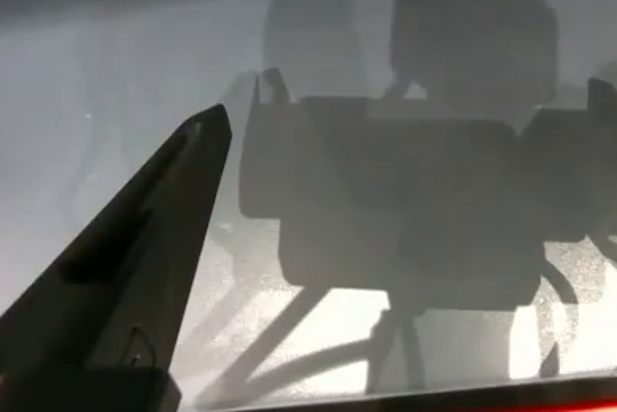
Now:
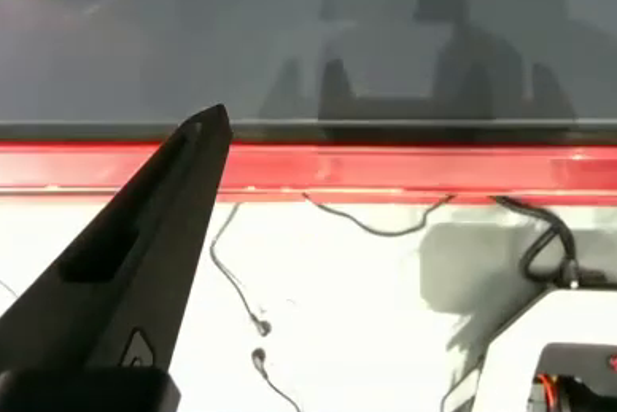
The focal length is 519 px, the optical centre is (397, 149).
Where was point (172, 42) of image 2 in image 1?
out of view
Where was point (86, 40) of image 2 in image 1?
out of view
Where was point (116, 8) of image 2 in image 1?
out of view
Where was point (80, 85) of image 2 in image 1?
out of view
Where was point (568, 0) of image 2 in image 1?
[407, 223]
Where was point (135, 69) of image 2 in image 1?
out of view
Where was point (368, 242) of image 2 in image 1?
hidden
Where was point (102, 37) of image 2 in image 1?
out of view
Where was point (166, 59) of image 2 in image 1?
out of view
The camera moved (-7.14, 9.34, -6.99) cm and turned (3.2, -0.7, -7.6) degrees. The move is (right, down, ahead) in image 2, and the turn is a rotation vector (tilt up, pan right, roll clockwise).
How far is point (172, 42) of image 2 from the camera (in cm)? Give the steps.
Same point in image 1: out of view, so can't triangulate
Depth ≈ 22.9 cm
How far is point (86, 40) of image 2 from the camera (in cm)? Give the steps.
Same point in image 1: out of view, so can't triangulate
Depth ≈ 23.2 cm
